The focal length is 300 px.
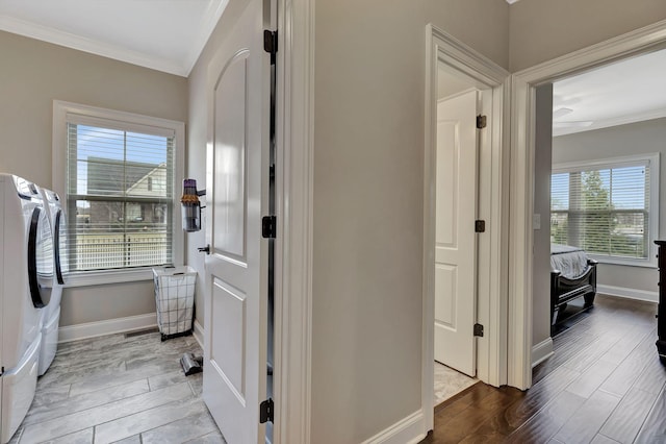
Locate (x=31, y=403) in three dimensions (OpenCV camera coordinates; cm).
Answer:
(-185, 111, 182)

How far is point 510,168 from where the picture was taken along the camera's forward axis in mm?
2039

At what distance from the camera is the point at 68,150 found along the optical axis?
2.78 meters

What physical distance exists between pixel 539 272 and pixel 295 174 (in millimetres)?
2259

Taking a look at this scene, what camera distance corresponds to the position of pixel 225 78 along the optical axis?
5.48ft

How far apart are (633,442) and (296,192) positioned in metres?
2.17

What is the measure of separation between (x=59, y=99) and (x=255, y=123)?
2676 millimetres

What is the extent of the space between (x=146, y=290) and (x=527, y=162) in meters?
3.68

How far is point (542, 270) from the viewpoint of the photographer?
242cm

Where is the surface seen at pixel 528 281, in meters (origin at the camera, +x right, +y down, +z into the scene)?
(1.32, 0.41, 2.02)

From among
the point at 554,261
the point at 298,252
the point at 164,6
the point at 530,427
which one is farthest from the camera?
the point at 554,261

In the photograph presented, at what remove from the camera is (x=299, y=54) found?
1.16 metres

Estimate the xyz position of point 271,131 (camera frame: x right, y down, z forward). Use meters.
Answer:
(-0.26, -0.38, 1.25)

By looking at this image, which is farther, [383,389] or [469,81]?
[469,81]

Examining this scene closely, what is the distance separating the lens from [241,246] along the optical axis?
1.39 meters

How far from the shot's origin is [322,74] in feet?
4.02

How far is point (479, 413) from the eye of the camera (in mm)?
1796

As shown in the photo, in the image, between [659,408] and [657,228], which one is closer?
[659,408]

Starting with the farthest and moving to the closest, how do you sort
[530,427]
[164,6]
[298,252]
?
[164,6]
[530,427]
[298,252]

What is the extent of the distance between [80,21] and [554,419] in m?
4.55

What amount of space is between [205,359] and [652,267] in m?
6.06

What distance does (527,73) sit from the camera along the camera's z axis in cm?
198

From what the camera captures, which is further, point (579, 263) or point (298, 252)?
point (579, 263)
